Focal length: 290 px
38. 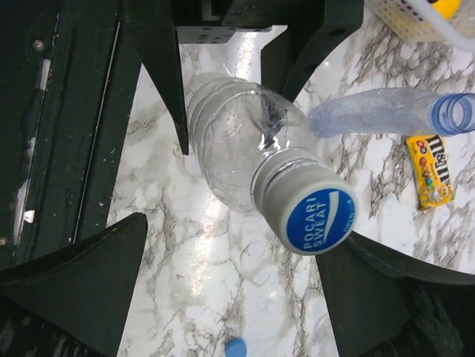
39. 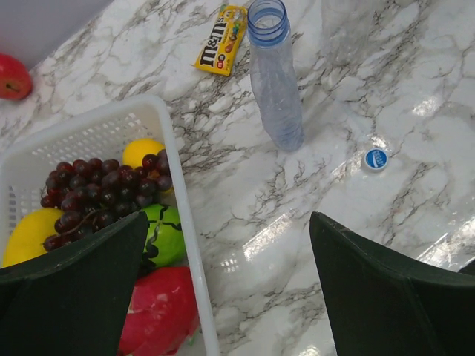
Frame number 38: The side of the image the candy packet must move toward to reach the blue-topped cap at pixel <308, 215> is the left.
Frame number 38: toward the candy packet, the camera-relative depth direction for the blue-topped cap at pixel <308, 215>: farther
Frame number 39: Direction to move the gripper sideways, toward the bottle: right.
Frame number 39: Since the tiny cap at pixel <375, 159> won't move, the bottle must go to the right in the image to meet it.
